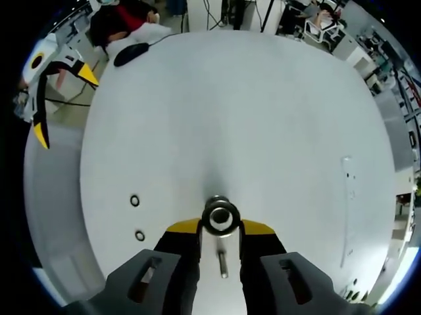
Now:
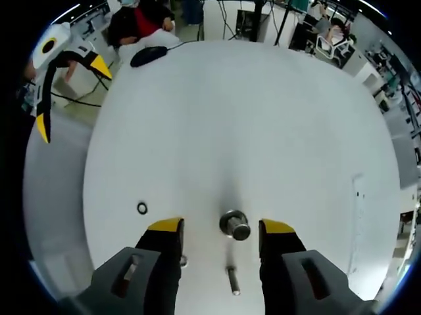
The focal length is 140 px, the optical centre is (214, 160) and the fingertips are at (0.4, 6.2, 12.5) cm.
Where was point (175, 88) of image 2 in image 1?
[158, 83]
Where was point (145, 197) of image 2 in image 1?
[138, 191]
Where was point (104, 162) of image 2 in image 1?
[97, 161]
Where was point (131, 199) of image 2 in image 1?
[124, 193]
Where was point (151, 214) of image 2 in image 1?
[143, 206]
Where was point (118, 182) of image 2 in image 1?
[111, 178]
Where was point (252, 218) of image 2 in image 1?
[240, 206]
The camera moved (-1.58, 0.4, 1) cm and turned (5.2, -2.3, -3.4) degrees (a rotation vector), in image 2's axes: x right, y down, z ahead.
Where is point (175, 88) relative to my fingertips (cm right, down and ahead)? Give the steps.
Match in image 1: (158, 83)
Lens distortion: too large to triangulate
Depth ≈ 24.4 cm
Right of the camera ≈ -7.7 cm
Down from the camera ≈ -14.4 cm
From the fingertips = (right, down, depth) − fingertips = (-7.7, -14.4, 24.4) − (0.4, 6.2, 12.5) = (-8.1, -20.6, 11.9) cm
Would closing now pinch that exact spot? no
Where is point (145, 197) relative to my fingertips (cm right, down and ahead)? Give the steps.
Match in image 1: (138, 191)
Lens distortion: too large to triangulate
Depth ≈ 18.6 cm
Right of the camera ≈ -10.3 cm
Down from the camera ≈ 5.6 cm
From the fingertips = (right, down, depth) − fingertips = (-10.3, 5.6, 18.6) − (0.4, 6.2, 12.5) = (-10.7, -0.6, 6.1) cm
Would closing now pinch that exact spot? no
